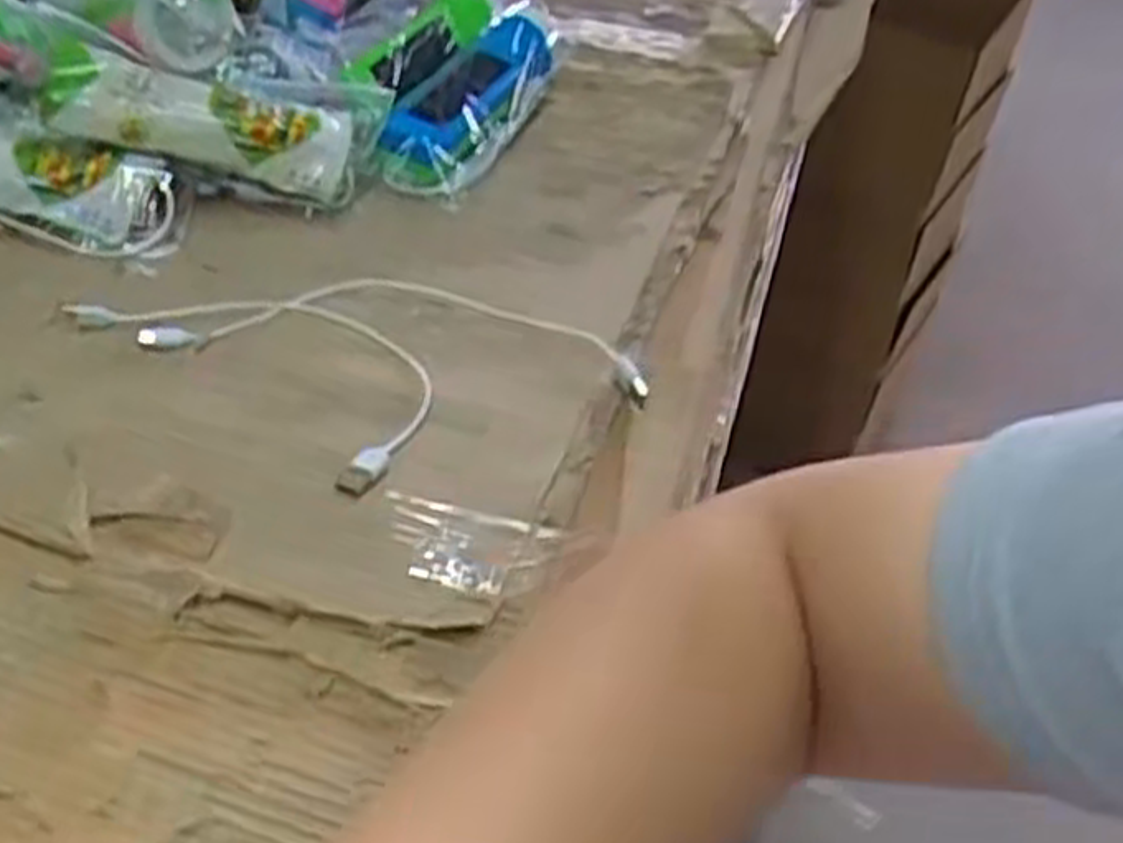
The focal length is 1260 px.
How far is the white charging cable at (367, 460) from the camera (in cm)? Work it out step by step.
Edge pixels: (64, 307), (648, 398)
Actual size ≈ 28.9 cm
Apparent size = sqrt((648 - 64)^2 + (398 - 307)^2) = 591 px
Distance = focal length * actual size / apparent size = 1260 * 28.9 / 591 = 61.6 cm
